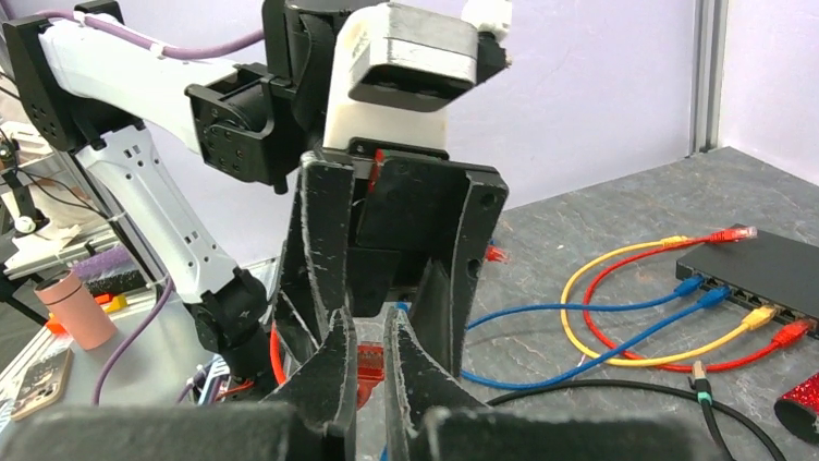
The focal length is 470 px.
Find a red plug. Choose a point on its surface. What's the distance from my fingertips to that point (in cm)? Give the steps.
Where the fingertips would meet: at (375, 317), depth ≈ 14.9 cm
Red plug: at (799, 327), depth ≈ 42.5 cm
Ahead = object depth - fingertip depth = 42.5 - 14.9 = 27.6 cm
Right of the fingertips ≈ 38.5 cm
Down from the fingertips ≈ 4.1 cm
Total distance = √(ahead² + right² + down²) = √(27.6² + 38.5² + 4.1²) = 47.5 cm
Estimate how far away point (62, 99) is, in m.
0.416
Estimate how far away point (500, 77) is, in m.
0.753
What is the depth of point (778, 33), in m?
0.621
